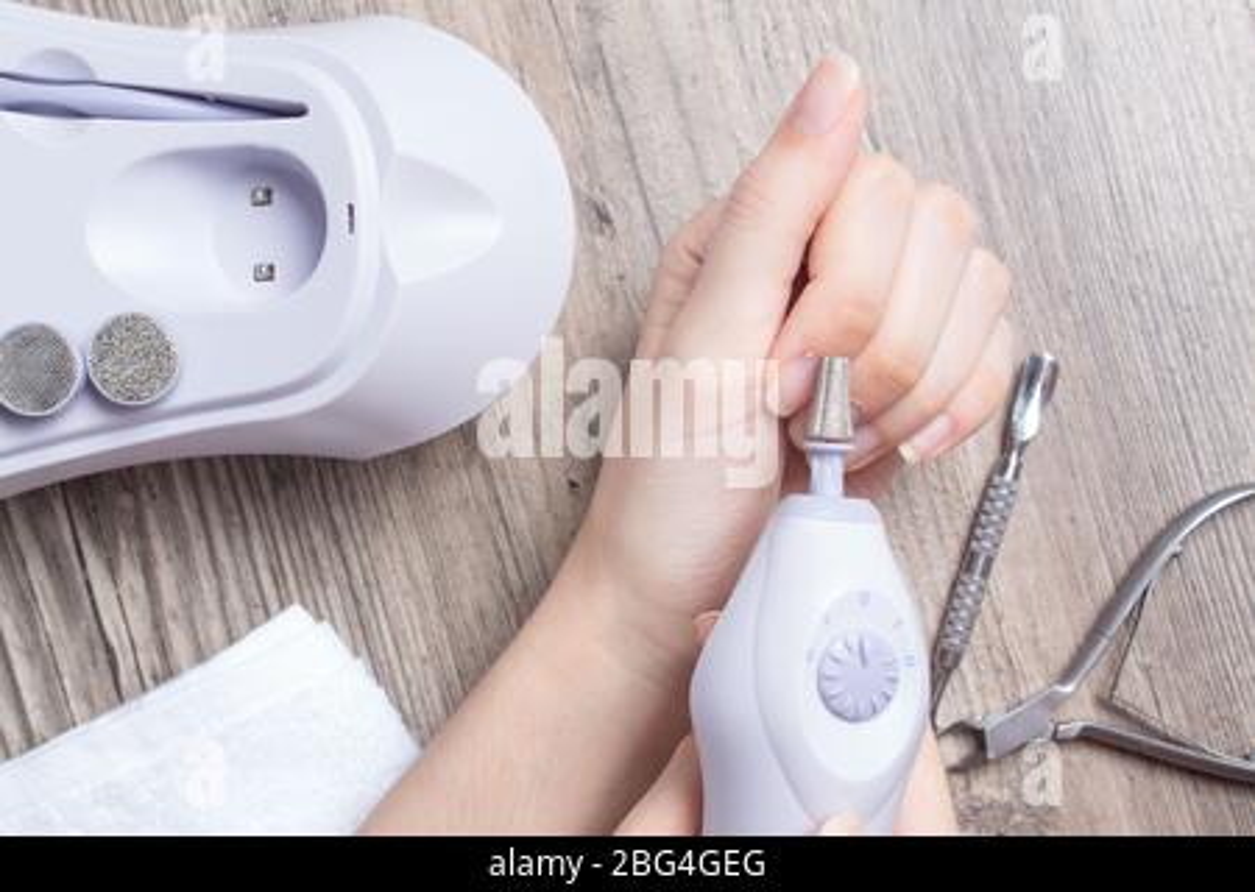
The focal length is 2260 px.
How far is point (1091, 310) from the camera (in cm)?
61.8
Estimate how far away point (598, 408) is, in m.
0.608
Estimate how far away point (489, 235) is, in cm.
55.6
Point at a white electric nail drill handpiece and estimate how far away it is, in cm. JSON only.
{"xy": [815, 662], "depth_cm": 49.3}
